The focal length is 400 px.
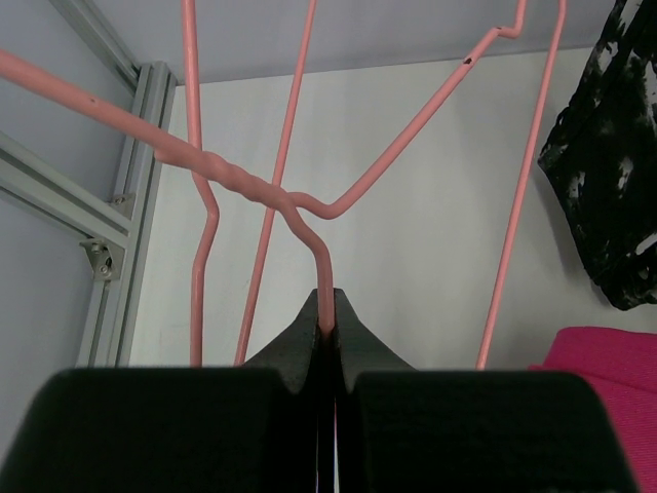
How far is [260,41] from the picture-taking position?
1.862ft

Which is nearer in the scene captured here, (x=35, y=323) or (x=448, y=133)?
(x=35, y=323)

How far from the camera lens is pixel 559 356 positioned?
0.29 meters

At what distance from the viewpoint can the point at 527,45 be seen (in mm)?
548

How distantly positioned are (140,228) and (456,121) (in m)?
0.44

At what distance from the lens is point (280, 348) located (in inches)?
3.56

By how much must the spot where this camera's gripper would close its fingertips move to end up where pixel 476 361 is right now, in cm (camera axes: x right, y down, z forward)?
(15.1, 9.7, 26.3)

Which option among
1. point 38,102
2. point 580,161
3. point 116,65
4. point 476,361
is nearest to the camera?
point 580,161

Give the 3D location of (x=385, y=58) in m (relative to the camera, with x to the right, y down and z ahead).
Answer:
(0.078, -0.280, 0.583)

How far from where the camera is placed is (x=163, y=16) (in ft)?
1.78

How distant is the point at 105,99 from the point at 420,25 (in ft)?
1.50

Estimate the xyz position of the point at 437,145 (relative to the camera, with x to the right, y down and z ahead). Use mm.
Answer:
(136, -135, 516)

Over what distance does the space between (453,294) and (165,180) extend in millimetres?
420

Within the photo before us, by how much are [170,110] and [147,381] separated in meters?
0.67

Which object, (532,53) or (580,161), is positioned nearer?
(580,161)

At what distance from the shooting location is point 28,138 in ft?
1.45

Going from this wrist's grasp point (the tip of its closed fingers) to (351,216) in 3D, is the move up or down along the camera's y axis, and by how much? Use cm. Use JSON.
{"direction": "up", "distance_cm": 5.9}

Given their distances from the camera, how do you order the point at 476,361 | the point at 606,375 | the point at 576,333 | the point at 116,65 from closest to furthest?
the point at 606,375
the point at 576,333
the point at 476,361
the point at 116,65

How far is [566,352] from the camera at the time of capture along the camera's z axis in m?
0.29

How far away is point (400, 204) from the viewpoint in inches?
19.44

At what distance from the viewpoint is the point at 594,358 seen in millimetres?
272

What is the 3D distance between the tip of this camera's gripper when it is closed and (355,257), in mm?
330

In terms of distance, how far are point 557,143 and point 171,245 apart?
0.47 meters

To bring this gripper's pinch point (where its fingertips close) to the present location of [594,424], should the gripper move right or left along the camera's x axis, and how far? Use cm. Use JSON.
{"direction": "right", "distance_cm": 2.3}

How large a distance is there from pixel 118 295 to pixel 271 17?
40.7 cm

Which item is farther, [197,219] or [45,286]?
[197,219]

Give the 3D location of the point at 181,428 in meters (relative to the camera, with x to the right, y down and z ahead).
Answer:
(-0.012, 0.014, 0.031)
